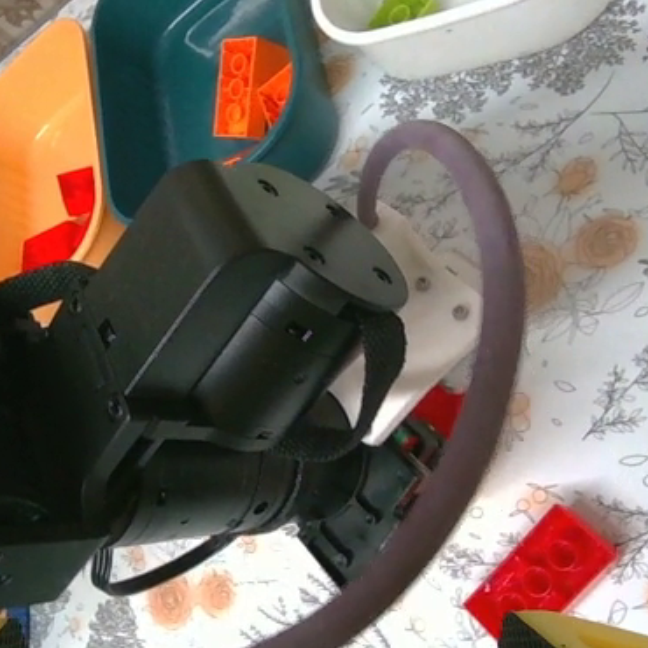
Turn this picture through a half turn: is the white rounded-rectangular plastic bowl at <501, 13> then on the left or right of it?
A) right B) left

B

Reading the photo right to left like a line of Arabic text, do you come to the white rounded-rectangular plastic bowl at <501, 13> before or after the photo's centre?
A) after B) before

B

